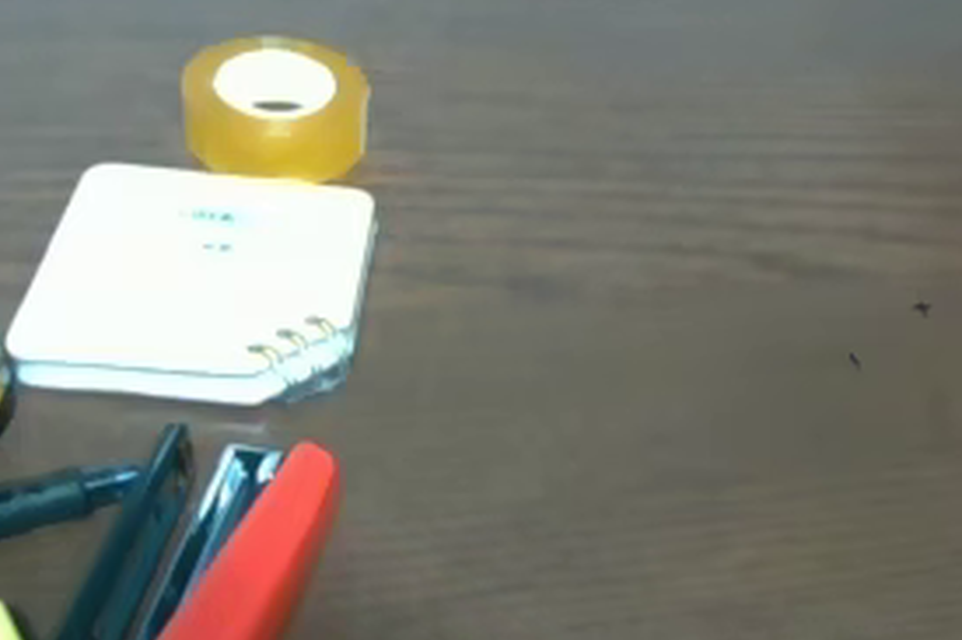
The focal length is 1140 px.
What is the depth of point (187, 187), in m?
0.314
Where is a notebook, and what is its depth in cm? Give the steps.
Location: (201, 278)
Opposite edges: (35, 271), (359, 301)
Size in pixels = √((359 − 35)² + (301 − 271)²) = 325 px
Physical size ≈ 8.1 cm
Distance from the camera = focal length × physical size ÷ size in pixels = 1140 × 8.1 ÷ 325 = 28.4 cm
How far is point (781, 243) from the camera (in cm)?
36.5
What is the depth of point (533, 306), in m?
0.327
